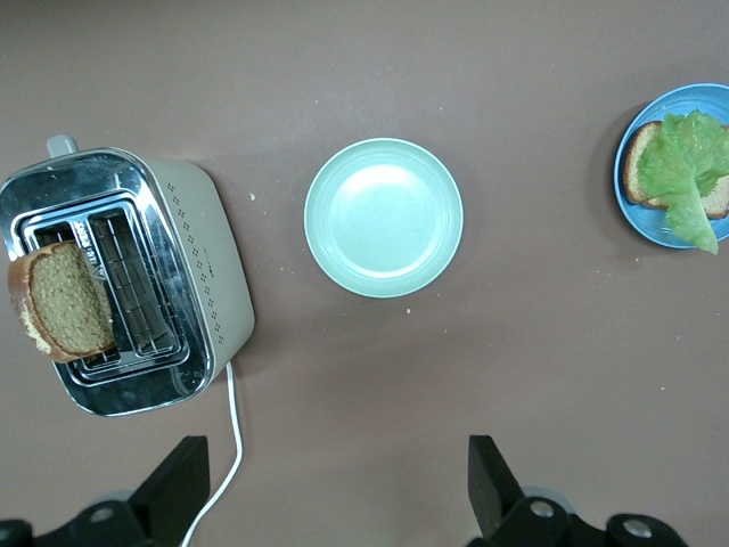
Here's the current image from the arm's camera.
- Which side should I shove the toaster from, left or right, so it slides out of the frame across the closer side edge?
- Right
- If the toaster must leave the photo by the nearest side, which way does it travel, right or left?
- Left
